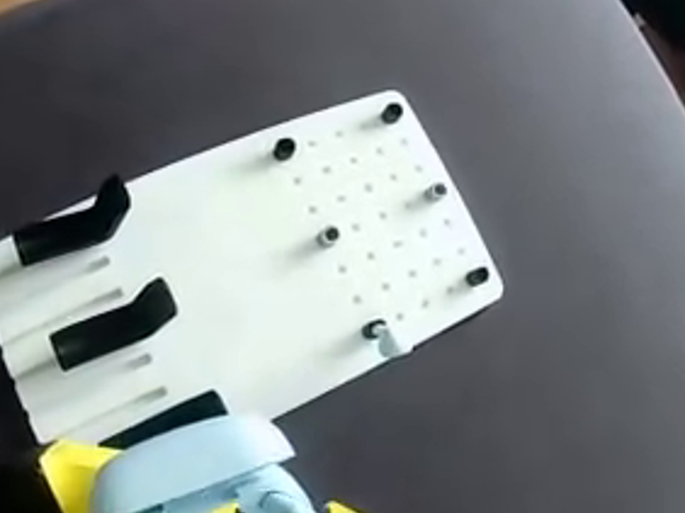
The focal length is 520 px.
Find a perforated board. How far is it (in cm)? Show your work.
Position in the image: (275, 305)
Endpoints: (189, 158), (288, 409)
Apparent span = √((288 - 189)² + (409 - 158)²) = 270 px
Actual span ≈ 15.8 cm
Distance from the camera = focal length · actual span / apparent span = 520 · 15.8 / 270 = 30.4 cm
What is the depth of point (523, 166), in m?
0.35
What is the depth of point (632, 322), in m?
0.35
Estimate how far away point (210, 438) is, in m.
0.11
